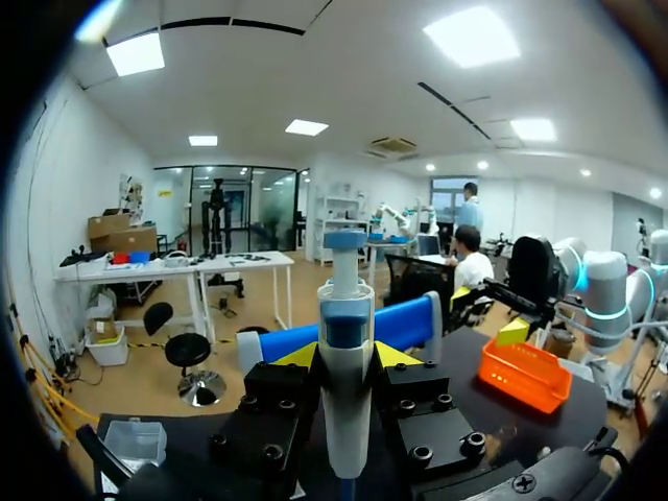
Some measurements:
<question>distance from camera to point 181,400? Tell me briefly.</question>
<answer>Point 181,400 has a depth from the camera of 3.1 ft.</answer>
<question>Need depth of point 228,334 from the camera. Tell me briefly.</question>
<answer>Point 228,334 is at a depth of 6.1 ft.</answer>
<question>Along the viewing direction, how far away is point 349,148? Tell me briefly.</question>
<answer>In this image, the depth of point 349,148 is roughly 14.3 ft.</answer>
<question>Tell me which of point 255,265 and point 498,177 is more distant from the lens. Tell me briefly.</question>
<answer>Out of point 255,265 and point 498,177, the one further from the camera is point 498,177.</answer>
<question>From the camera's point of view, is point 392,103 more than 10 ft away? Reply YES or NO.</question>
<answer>NO</answer>
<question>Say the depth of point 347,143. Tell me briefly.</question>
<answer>The range from the camera to point 347,143 is 13.1 ft.</answer>
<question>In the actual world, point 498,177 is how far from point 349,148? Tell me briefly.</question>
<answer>The segment joining point 498,177 and point 349,148 has a length of 12.0 ft.</answer>
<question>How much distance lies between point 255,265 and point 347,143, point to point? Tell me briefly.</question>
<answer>Point 347,143 lies at a distance from point 255,265 of about 11.4 ft.</answer>
